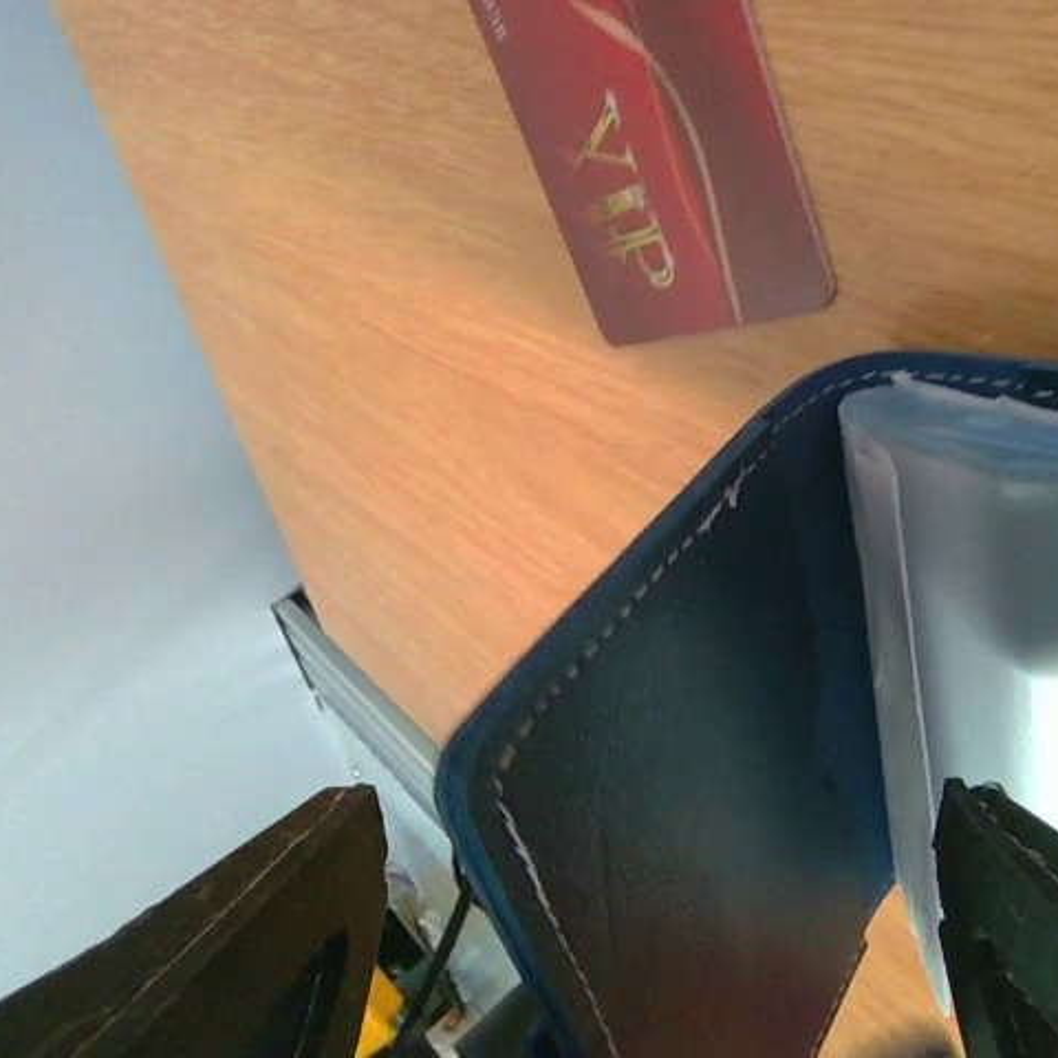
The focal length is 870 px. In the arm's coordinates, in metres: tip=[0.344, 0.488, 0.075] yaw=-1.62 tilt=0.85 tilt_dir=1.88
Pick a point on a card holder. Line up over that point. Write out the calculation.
Card holder: pixel (664, 799)
Going straight down, the gripper lands at: (671, 820)
Error right in the picture ≈ -0.004 m
Error up in the picture ≈ -0.003 m
Picture right, in the arm's axes = (cos(yaw), sin(yaw)) = (cos(-1.62), sin(-1.62)) = (-0.049, -0.999)
Picture up, in the arm's axes = (-sin(yaw), cos(yaw)) = (0.999, -0.049)
Move = error right × picture right + error up × picture up = -0.004 × (-0.049, -0.999) + (-0.003) × (0.999, -0.049) = (-0.003, 0.004) m
Goal = tip + move = (0.344, 0.488) + (-0.003, 0.004) = (0.341, 0.492) m
Length of the move = √((-0.003)² + 0.004²) = 0.005 m
Lined up before the move (within 0.02 m)? 0.005 < 0.02, so yes
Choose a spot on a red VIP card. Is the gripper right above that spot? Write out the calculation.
Red VIP card: pixel (644, 104)
Going straight down, the gripper lands at: (671, 820)
Error right in the picture ≈ -0.062 m
Error up in the picture ≈ 0.052 m
Picture right, in the arm's axes = (cos(yaw), sin(yaw)) = (cos(-1.62), sin(-1.62)) = (-0.049, -0.999)
Picture up, in the arm's axes = (-sin(yaw), cos(yaw)) = (0.999, -0.049)
Move = error right × picture right + error up × picture up = -0.062 × (-0.049, -0.999) + 0.052 × (0.999, -0.049) = (0.055, 0.059) m
Goal = tip + move = (0.344, 0.488) + (0.055, 0.059) = (0.399, 0.547) m
Length of the move = √(0.055² + 0.059²) = 0.081 m
Lined up (within 0.02 m)? 0.081 ≥ 0.02, so no
